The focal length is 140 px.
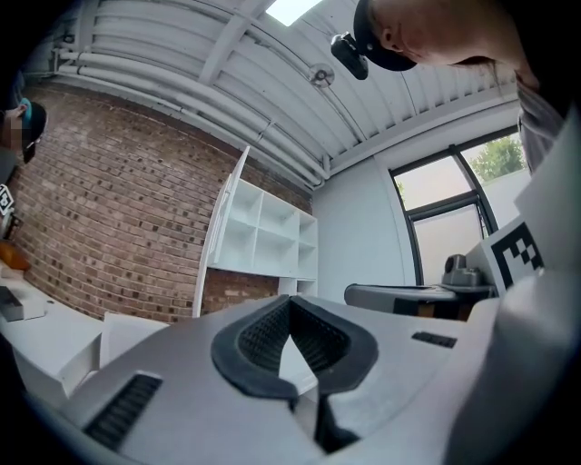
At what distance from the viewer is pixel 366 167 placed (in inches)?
63.70

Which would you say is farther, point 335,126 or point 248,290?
point 335,126

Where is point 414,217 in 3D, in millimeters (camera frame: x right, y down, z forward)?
(1424, -155, 1248)

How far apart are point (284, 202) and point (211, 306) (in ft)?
3.516

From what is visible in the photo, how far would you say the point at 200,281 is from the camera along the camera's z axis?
68.5 centimetres

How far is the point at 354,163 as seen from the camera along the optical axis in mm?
1780

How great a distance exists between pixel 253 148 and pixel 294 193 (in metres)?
0.834

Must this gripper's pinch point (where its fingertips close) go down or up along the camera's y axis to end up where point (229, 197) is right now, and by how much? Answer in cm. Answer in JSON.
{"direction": "up", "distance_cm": 20.0}

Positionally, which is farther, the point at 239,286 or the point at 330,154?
the point at 330,154

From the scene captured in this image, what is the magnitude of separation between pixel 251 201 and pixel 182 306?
1.018 metres

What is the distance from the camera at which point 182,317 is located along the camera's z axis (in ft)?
2.374

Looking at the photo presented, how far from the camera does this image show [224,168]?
48.97 inches

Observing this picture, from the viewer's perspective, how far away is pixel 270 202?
1.243 meters

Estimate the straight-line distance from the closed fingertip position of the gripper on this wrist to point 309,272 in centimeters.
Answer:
130.9

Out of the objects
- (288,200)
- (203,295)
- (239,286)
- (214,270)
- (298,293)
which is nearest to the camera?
(203,295)

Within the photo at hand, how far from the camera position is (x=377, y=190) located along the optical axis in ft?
4.712

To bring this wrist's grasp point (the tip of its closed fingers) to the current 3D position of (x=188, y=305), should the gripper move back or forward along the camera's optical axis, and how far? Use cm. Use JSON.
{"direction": "forward", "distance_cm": 66.6}

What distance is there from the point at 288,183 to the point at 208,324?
6.530 feet

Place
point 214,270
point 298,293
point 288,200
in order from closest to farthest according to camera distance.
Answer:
point 214,270, point 298,293, point 288,200

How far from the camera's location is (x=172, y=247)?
0.800 m

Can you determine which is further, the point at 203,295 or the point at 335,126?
the point at 335,126

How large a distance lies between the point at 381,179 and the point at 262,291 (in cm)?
183.2

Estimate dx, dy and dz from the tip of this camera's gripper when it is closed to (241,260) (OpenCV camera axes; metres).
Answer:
(-0.390, 0.175, 0.916)

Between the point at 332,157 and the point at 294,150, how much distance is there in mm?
852

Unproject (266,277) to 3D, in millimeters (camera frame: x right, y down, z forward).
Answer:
(-231, 458, 1300)

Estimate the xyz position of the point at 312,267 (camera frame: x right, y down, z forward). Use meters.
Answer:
(0.233, 0.373, 1.363)

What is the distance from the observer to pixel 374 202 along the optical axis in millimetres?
1429
